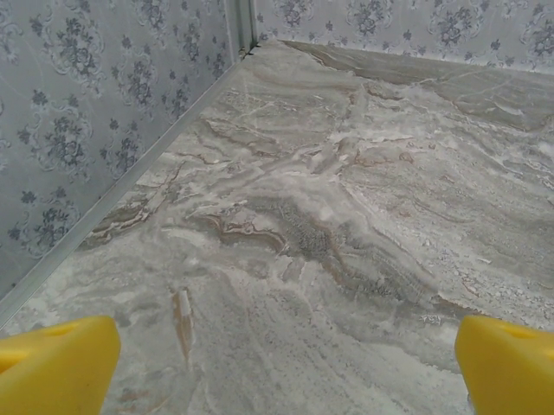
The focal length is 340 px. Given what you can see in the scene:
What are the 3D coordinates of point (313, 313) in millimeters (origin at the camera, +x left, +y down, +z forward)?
(-26, 70, 225)

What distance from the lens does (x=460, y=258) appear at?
9.80 inches

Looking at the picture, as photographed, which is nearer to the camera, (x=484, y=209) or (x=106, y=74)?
(x=484, y=209)

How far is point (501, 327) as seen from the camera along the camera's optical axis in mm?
81

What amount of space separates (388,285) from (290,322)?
7.3cm

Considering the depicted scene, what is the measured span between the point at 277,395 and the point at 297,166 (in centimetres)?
19.5

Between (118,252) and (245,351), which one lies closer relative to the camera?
(245,351)

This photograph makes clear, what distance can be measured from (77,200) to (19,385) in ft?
1.079

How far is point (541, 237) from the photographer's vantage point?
0.851ft

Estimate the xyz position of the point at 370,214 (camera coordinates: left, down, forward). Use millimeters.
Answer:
(-79, 6, 279)

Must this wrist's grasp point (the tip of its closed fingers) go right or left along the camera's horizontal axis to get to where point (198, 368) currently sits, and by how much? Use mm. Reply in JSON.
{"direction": "left", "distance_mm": 48}

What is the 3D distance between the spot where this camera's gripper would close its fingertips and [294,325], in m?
0.135

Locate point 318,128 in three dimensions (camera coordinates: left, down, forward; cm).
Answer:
(-4.5, -8.4, 35.9)

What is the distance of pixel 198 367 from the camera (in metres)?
0.206

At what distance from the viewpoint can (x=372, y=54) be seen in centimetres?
46.6

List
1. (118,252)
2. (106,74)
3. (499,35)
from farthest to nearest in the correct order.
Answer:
(499,35), (106,74), (118,252)

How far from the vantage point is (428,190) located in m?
0.294

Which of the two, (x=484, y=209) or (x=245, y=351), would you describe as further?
(x=484, y=209)

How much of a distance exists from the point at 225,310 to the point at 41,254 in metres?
0.211

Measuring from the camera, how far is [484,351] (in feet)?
0.265

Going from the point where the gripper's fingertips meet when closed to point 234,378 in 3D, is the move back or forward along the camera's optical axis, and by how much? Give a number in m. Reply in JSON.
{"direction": "forward", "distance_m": 0.107}

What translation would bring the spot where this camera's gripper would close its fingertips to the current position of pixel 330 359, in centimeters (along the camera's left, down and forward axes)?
(-3.2, 5.8, 11.3)

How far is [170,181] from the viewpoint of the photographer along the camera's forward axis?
313 mm

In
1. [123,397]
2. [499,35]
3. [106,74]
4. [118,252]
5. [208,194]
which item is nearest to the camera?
[123,397]

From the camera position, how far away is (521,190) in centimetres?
29.1

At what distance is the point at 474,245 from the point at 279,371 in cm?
17.3

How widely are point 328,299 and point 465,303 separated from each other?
0.300 feet
